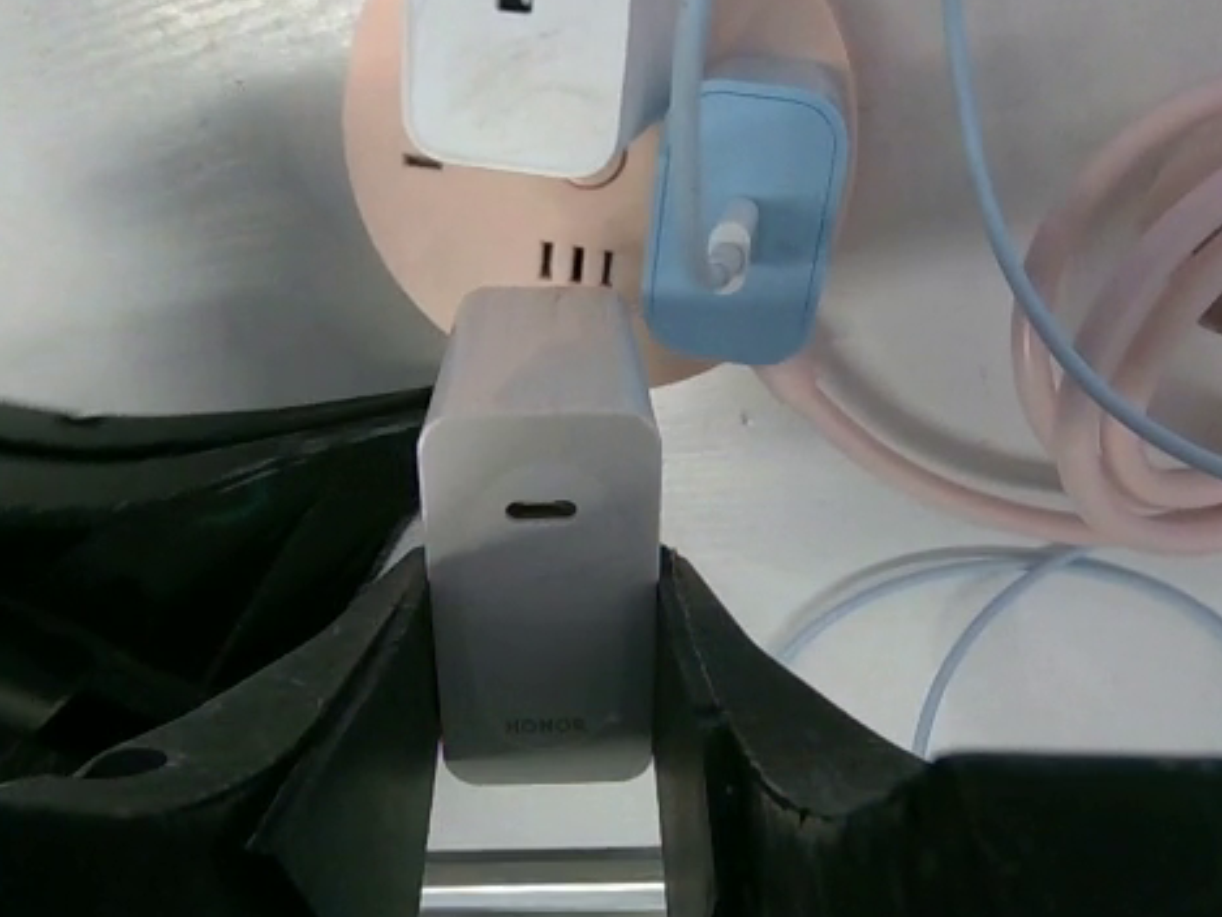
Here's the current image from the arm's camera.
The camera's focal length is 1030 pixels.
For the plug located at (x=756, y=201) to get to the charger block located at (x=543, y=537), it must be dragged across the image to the left.
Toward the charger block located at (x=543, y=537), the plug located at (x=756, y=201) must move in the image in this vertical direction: down.
